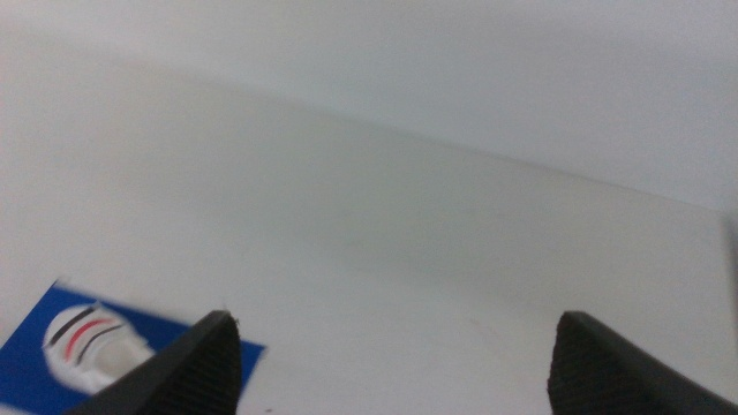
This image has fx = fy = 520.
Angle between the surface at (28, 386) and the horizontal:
3°
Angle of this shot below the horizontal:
50°
